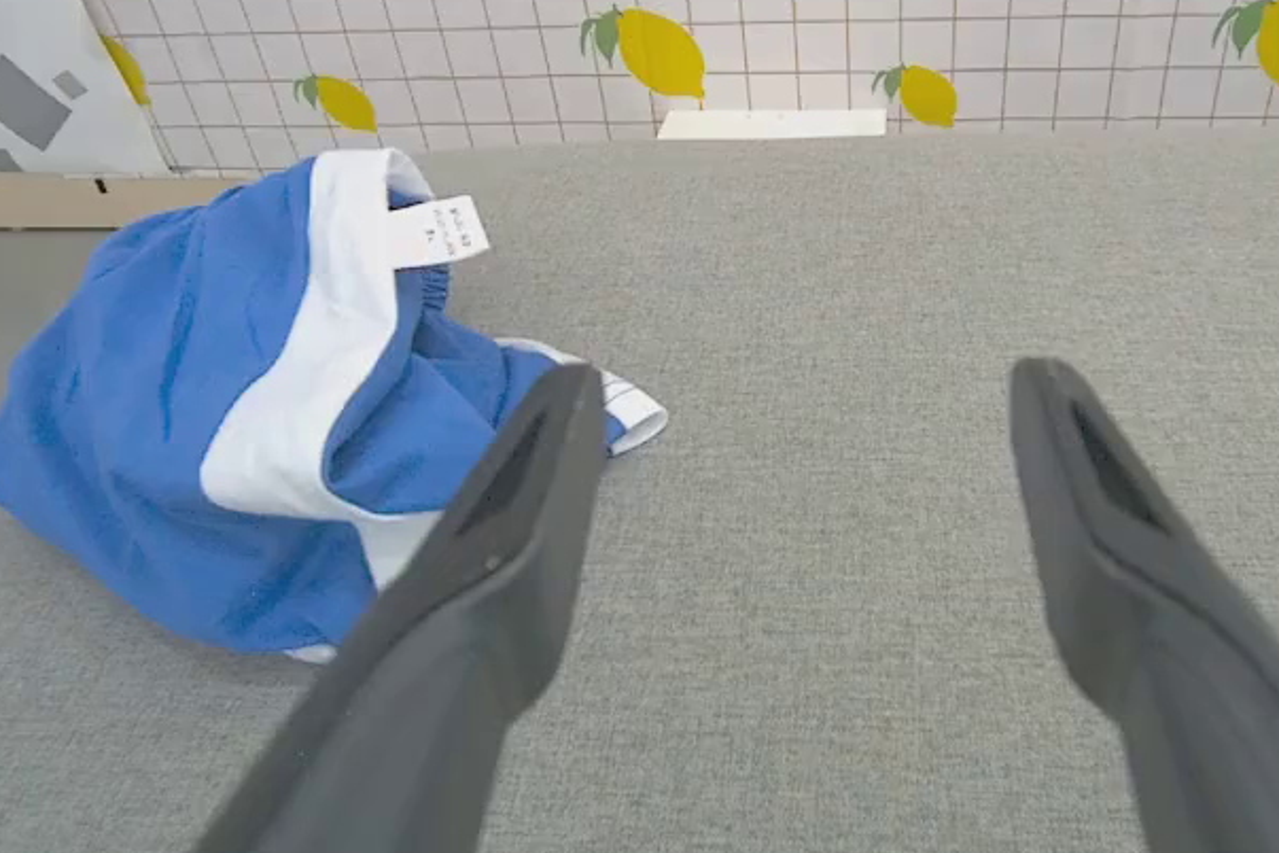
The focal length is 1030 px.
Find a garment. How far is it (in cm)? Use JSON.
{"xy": [253, 414], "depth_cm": 24.1}
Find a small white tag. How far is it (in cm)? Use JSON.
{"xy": [433, 228], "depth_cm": 28.9}
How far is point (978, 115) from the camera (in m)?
1.006
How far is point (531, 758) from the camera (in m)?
0.244
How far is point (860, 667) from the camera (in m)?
0.253
